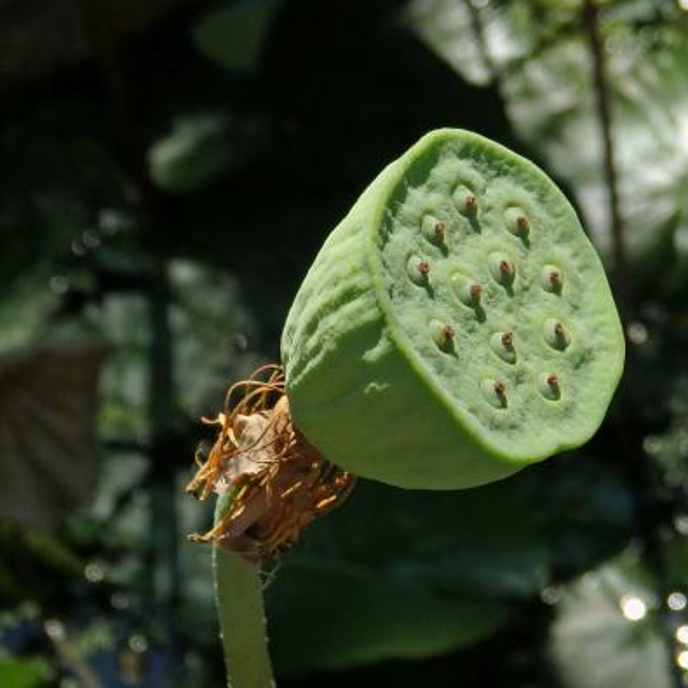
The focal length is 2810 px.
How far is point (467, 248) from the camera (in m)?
0.565
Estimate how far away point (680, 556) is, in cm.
100.3
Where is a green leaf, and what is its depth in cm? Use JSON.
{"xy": [659, 110], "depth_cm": 109.3}
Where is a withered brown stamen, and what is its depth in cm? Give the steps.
Pixel: (263, 472)
Opposite edges: (255, 373), (270, 556)
Size in the image = sqrt((270 - 255)^2 + (556 - 373)^2) = 184 px
Actual size: about 3.9 cm
Distance = focal length * actual size / size in the image = 2810 * 3.9 / 184 = 59.6 cm
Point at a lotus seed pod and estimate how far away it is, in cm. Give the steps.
Pixel: (453, 324)
Opposite edges: (377, 478), (526, 161)
Size in the image = sqrt((526 - 377)^2 + (478 - 161)^2) = 350 px
Actual size: about 7.0 cm
Distance = focal length * actual size / size in the image = 2810 * 7.0 / 350 = 56.2 cm
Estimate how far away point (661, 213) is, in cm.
105.7
